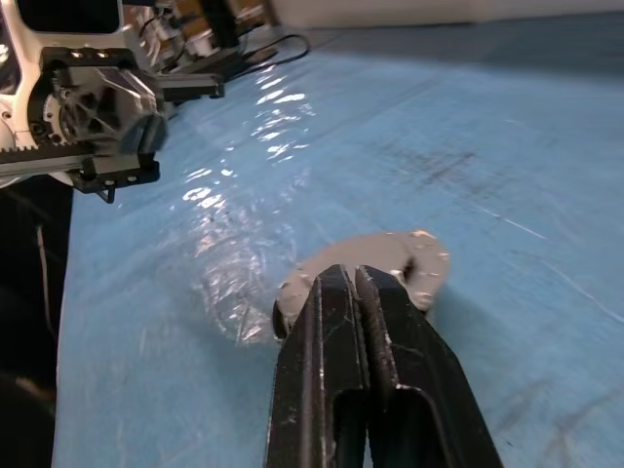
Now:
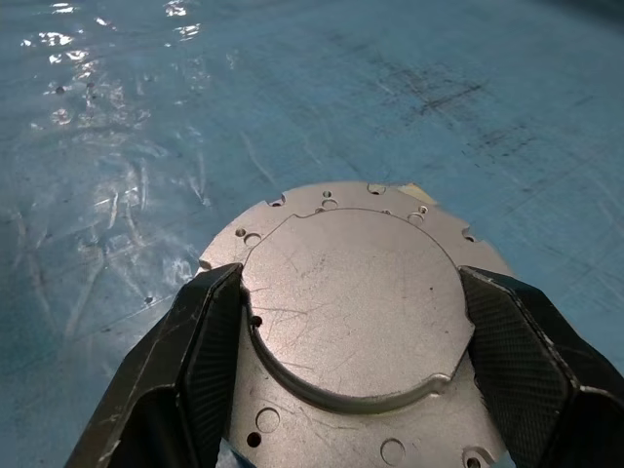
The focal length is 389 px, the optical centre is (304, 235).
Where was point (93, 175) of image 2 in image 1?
[236, 262]
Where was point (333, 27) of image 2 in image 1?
[370, 137]
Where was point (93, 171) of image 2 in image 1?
[236, 260]
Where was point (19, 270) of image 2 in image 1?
[209, 315]
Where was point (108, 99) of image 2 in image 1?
[238, 219]
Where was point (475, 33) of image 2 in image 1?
[473, 113]
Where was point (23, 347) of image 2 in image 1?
[217, 348]
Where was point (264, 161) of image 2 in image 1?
[329, 235]
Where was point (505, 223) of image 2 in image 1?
[480, 241]
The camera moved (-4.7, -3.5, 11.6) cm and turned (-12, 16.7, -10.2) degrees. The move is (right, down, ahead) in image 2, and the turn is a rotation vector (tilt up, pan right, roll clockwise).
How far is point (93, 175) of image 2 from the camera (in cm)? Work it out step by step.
In image 1: (236, 262)
Lens distortion: small
Without the rotation = (236, 262) rotated by (12, -16.7, 10.2) degrees = (111, 154)
Disparity in y = 154 - 175 = -21 px
Pixels from centre = 154 - 235 = -81 px
Depth = (focal length * move down - pixels from centre * move ahead) / disparity = (389 * (-3.5) - (-81) * 11.6) / (-21) = (-1361.5 - (-939.6)) / (-21) = -421.9 / (-21) = 20.1 cm
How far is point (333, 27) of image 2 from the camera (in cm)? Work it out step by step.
In image 1: (370, 137)
Lens distortion: small
Without the rotation = (370, 137) rotated by (12, -16.7, 10.2) degrees = (282, 50)
Disparity in x = 282 - 333 = -51 px
Pixels from centre = 282 - 304 = -22 px
Depth = (focal length * move right - pixels from centre * move ahead) / disparity = (389 * (-4.7) - (-22) * 11.6) / (-51) = (-1828.3 - (-255.2)) / (-51) = -1573.1 / (-51) = 30.8 cm
